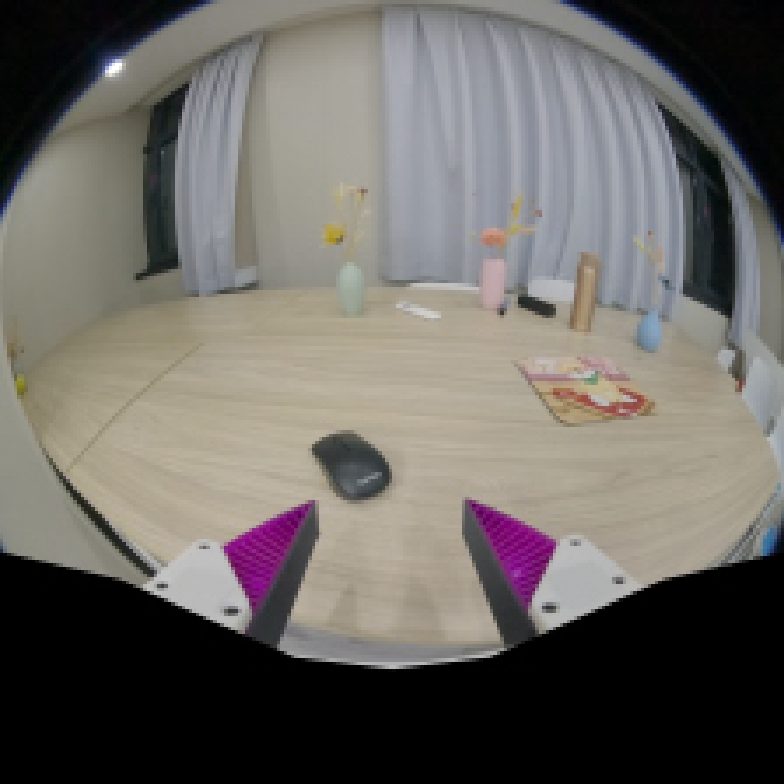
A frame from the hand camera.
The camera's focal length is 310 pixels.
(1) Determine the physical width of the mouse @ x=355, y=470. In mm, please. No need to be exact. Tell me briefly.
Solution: The breadth of the mouse @ x=355, y=470 is about 53 millimetres.
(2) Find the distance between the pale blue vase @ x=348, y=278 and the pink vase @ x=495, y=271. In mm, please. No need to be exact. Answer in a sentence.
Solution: In the real scene, the pale blue vase @ x=348, y=278 and the pink vase @ x=495, y=271 are separated by 384 millimetres, point to point.
